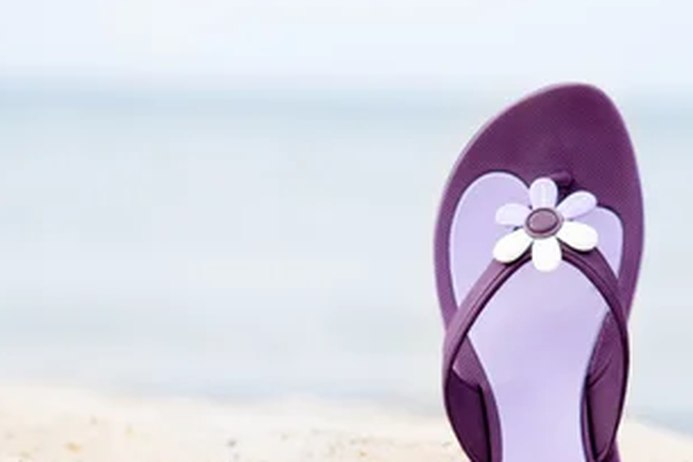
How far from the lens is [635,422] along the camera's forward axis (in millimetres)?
3899

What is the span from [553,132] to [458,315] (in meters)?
0.47

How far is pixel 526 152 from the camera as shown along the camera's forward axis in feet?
9.67

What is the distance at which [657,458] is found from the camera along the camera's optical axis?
325 centimetres

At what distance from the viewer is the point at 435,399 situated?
15.2ft

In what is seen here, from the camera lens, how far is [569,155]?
293 centimetres

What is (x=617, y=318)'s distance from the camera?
8.71ft

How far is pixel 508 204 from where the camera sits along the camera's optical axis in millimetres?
2869

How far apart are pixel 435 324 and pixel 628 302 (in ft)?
9.84

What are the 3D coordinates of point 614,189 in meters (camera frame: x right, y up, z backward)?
(0.53, 0.08, -2.91)

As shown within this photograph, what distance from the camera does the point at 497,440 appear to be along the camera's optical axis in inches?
108

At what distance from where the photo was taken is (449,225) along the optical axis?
295cm

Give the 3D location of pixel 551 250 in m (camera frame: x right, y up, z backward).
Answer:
(0.38, -0.04, -2.74)

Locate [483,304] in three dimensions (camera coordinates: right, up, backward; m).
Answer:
(0.25, -0.13, -2.67)
